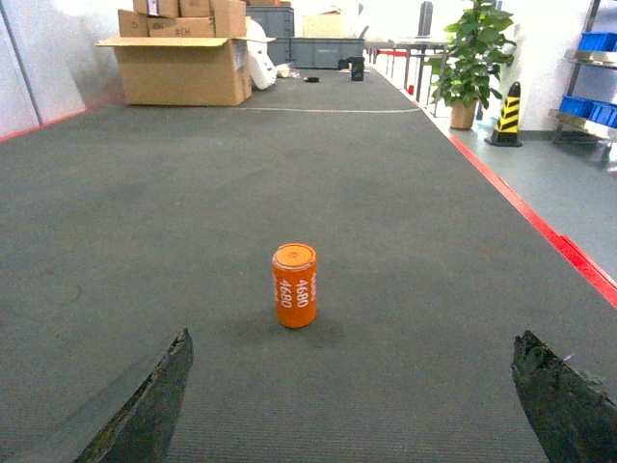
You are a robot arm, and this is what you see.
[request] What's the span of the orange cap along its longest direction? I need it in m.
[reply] About 0.090 m.
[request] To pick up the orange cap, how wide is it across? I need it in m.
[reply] About 0.044 m across.
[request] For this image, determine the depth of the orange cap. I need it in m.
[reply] 0.383 m or so.
